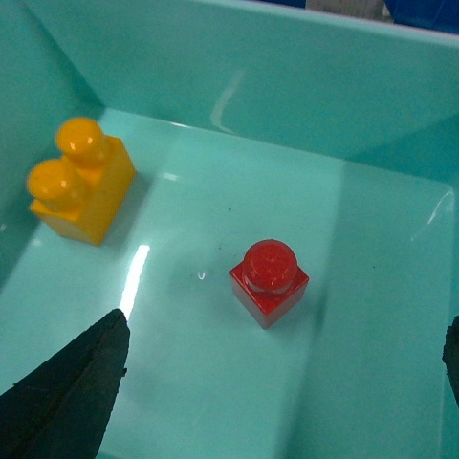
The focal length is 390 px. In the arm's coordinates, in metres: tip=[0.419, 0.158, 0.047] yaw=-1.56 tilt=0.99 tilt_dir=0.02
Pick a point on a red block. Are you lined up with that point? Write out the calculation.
Red block: pixel (270, 281)
Where the gripper would land if lowered straight down: (270, 381)
Error right in the image ≈ -0.002 m
Error up in the image ≈ 0.038 m
Image right, in the arm's axes = (cos(yaw), sin(yaw)) = (cos(-1.56), sin(-1.56)) = (0.011, -1.000)
Image up, in the arm's axes = (-sin(yaw), cos(yaw)) = (1.000, 0.011)
Move = error right × image right + error up × image up = -0.002 × (0.011, -1.000) + 0.038 × (1.000, 0.011) = (0.038, 0.002) m
New position = tip + move = (0.419, 0.158) + (0.038, 0.002) = (0.457, 0.160) m
Length of the move = √(0.038² + 0.002²) = 0.038 m
Lined up (within 0.02 m)? 0.038 ≥ 0.02, so no
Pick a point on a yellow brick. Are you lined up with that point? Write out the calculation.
Yellow brick: pixel (79, 191)
Where the gripper would land if lowered straight down: (270, 381)
Error right in the image ≈ -0.104 m
Error up in the image ≈ 0.091 m
Image right, in the arm's axes = (cos(yaw), sin(yaw)) = (cos(-1.56), sin(-1.56)) = (0.011, -1.000)
Image up, in the arm's axes = (-sin(yaw), cos(yaw)) = (1.000, 0.011)
Move = error right × image right + error up × image up = -0.104 × (0.011, -1.000) + 0.091 × (1.000, 0.011) = (0.090, 0.105) m
New position = tip + move = (0.419, 0.158) + (0.090, 0.105) = (0.509, 0.263) m
Length of the move = √(0.090² + 0.105²) = 0.138 m
Lined up (within 0.02 m)? 0.138 ≥ 0.02, so no
